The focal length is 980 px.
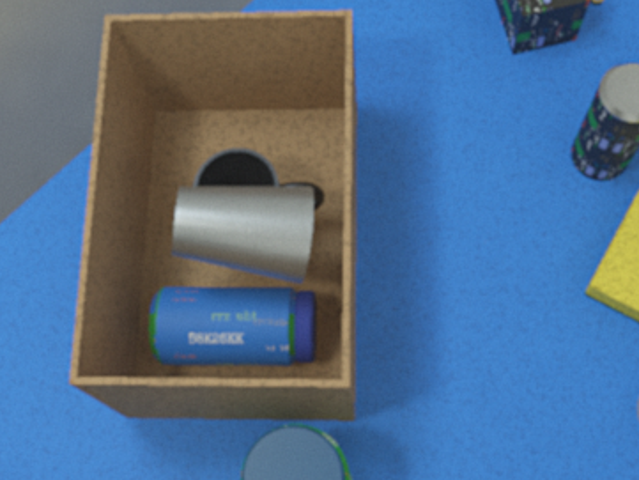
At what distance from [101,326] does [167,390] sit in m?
0.087

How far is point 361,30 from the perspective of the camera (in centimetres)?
96.6

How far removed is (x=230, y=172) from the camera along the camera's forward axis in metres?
0.866

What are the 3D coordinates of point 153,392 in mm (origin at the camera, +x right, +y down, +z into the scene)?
(-123, 113, 724)

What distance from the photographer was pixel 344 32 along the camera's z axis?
80.4 centimetres

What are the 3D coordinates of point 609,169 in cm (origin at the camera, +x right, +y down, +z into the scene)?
(25.5, -6.2, 87.0)

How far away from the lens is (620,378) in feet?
2.771

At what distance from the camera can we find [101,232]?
2.506 feet

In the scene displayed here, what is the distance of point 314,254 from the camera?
0.893 m

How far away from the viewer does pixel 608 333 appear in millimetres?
857

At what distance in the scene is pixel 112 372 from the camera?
0.793 m

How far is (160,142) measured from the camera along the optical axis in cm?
93.7

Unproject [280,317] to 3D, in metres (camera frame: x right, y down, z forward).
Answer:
(-0.032, 0.064, 0.807)
